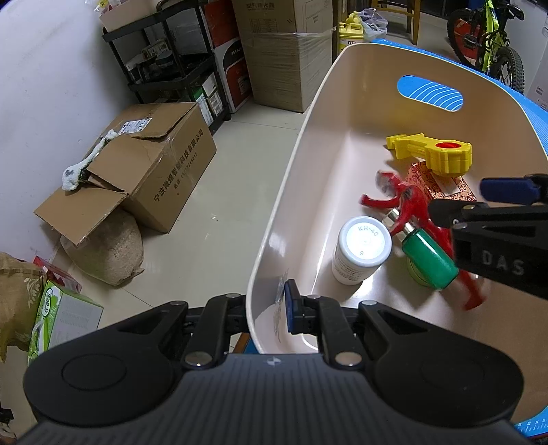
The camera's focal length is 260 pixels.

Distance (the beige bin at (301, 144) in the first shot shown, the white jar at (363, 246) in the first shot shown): 8 cm.
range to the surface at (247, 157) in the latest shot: 93 cm.
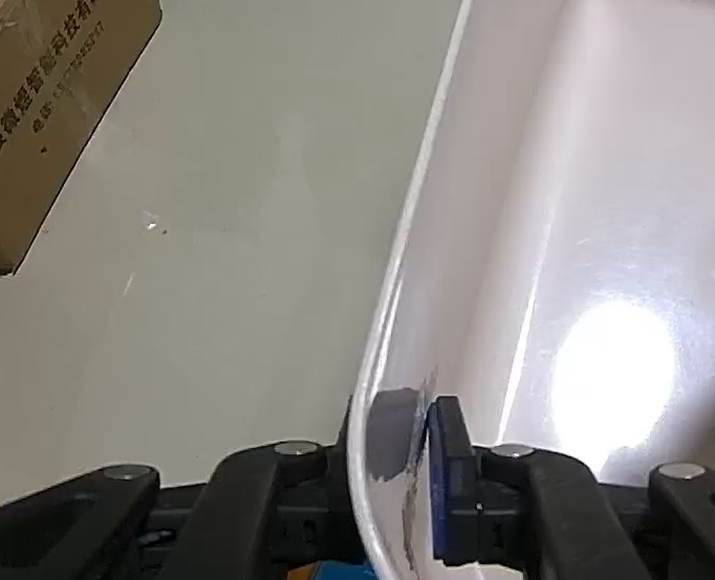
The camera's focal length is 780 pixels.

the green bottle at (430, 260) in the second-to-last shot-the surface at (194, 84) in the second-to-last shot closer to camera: The green bottle at (430, 260) in the second-to-last shot.
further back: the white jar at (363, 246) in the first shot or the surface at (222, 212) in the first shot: The surface at (222, 212) in the first shot.
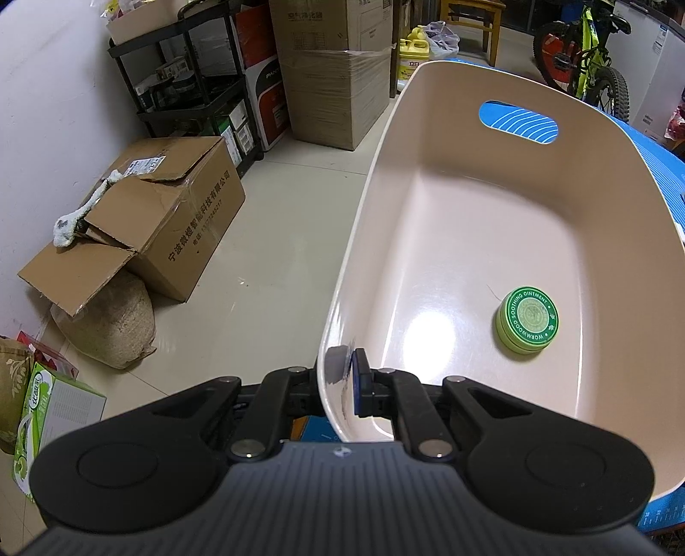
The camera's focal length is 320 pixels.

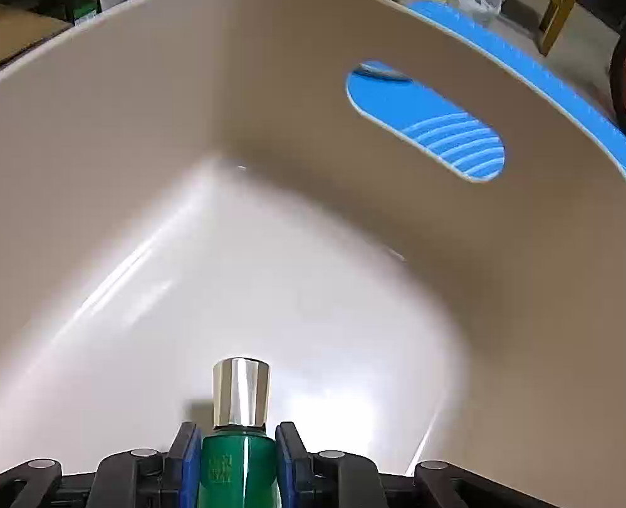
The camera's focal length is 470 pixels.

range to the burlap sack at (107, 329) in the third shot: 59 cm.
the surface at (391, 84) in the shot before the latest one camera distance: 115 cm.
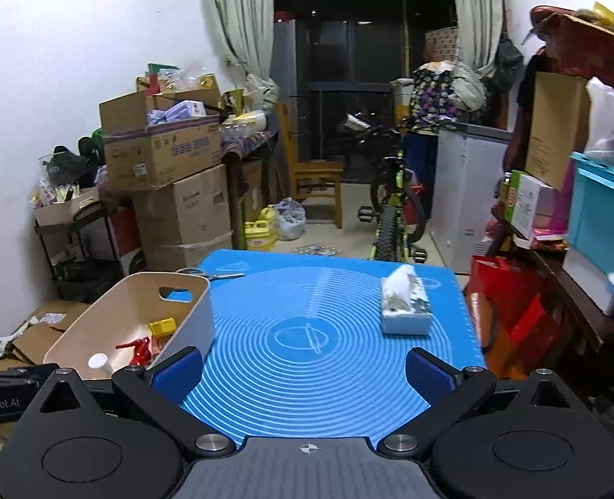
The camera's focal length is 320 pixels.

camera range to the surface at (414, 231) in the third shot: 27 cm.
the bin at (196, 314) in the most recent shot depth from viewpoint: 48 cm.
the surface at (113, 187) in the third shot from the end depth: 63 cm.
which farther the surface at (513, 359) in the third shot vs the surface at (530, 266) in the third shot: The surface at (530, 266) in the third shot.
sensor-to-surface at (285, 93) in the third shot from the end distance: 92 cm.
